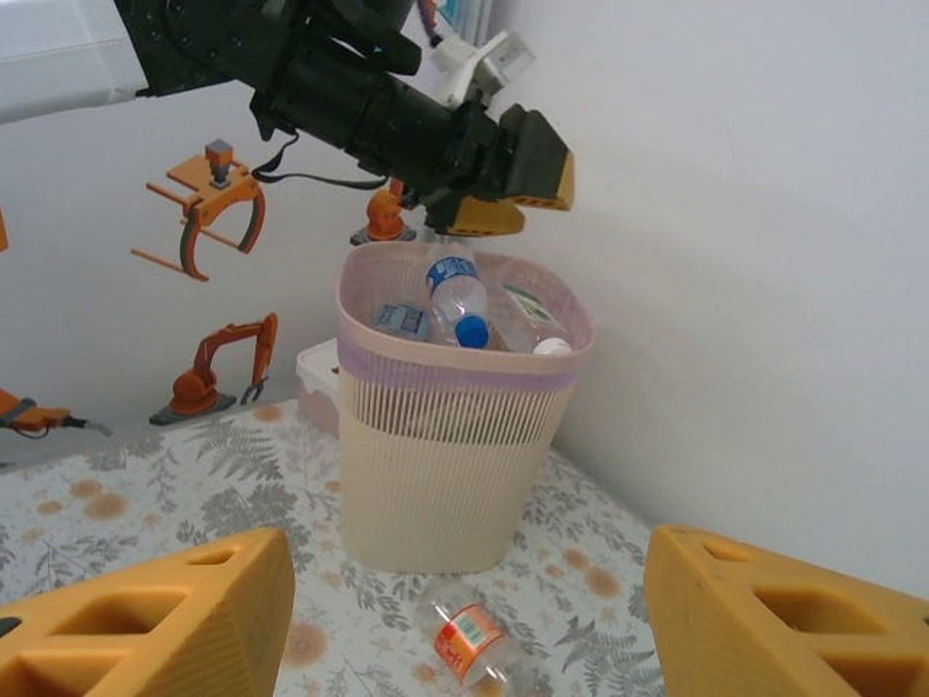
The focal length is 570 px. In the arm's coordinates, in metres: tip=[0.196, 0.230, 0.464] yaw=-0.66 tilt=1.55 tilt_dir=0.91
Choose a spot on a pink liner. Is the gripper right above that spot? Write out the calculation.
Pink liner: at (436, 371)
Where the gripper would land: below the image
Offset right in the image ≈ 0.004 m
Offset up in the image ≈ 0.349 m
Image right, in the arm's axes = (cos(yaw), sin(yaw)) = (cos(-0.66), sin(-0.66)) = (0.790, -0.613)
Image up, in the arm's axes = (-sin(yaw), cos(yaw)) = (0.613, 0.790)
Move = offset right × image right + offset up × image up = 0.004 × (0.790, -0.613) + 0.349 × (0.613, 0.790) = (0.217, 0.273) m
New position = tip + move = (0.196, 0.230) + (0.217, 0.273) = (0.413, 0.503) m
Length of the move = √(0.217² + 0.273²) = 0.349 m
Lined up (within 0.02 m)? 0.349 ≥ 0.02, so no
